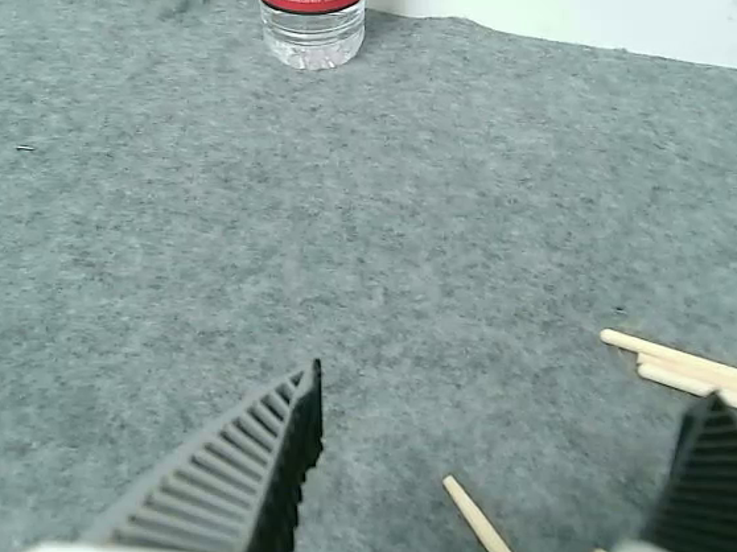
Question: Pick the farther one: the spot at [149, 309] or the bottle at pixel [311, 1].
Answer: The bottle at pixel [311, 1]

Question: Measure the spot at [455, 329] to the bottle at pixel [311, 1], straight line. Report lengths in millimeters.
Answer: 207 millimetres

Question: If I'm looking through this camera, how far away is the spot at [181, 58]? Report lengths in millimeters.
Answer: 366 millimetres

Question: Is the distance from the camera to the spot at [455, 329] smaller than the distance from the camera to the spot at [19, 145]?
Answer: Yes

